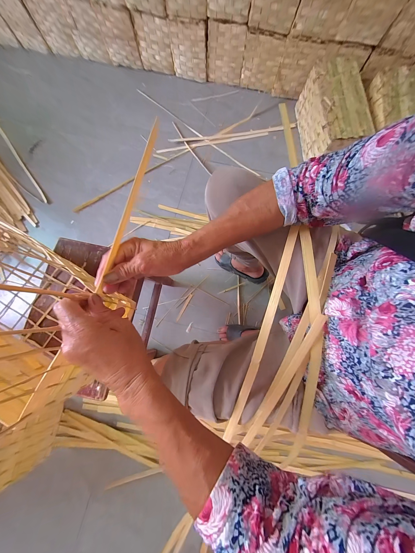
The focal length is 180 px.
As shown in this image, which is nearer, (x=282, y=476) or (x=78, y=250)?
(x=282, y=476)

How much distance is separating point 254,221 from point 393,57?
1.185 meters

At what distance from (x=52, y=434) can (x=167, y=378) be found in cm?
66.5

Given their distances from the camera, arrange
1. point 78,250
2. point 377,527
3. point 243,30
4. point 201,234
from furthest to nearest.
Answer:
1. point 243,30
2. point 78,250
3. point 201,234
4. point 377,527

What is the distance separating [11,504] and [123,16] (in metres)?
2.124

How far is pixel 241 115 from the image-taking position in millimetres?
1059

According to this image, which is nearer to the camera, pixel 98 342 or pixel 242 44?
pixel 98 342

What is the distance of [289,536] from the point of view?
157mm

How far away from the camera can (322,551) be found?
142mm

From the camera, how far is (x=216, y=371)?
0.329 metres

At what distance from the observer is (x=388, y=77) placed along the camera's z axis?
74.5cm

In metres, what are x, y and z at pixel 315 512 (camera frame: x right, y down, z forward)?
(0.098, 0.214, 0.166)

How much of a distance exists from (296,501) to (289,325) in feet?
0.727

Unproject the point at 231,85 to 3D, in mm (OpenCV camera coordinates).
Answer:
(130, -1022, 976)

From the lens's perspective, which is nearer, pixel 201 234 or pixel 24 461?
pixel 201 234

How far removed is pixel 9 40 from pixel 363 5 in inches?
74.07

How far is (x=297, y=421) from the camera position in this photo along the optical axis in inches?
12.75

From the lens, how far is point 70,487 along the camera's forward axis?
666 millimetres

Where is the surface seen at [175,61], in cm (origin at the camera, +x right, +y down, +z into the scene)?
(-16.9, -114.9, 97.3)

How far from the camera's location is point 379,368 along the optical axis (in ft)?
0.674

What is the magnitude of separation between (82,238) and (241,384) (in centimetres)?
89.3

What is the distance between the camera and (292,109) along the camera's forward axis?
957mm

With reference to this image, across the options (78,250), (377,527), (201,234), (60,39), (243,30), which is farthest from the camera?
(60,39)
